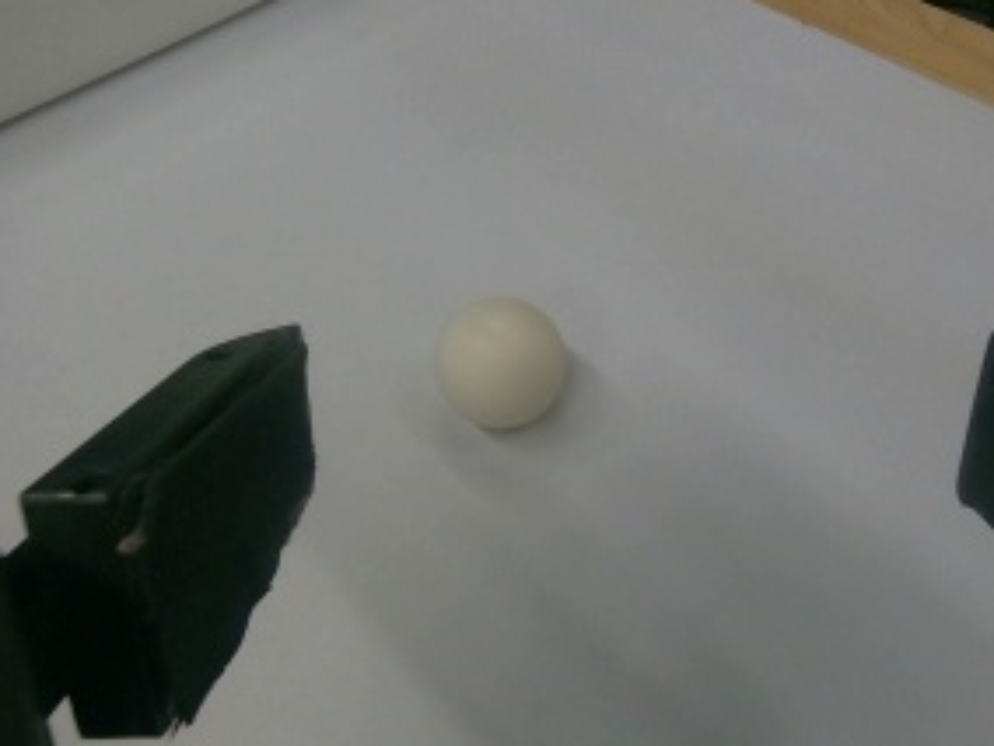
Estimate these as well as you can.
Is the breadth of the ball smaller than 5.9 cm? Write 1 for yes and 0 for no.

1

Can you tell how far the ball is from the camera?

21.9 cm

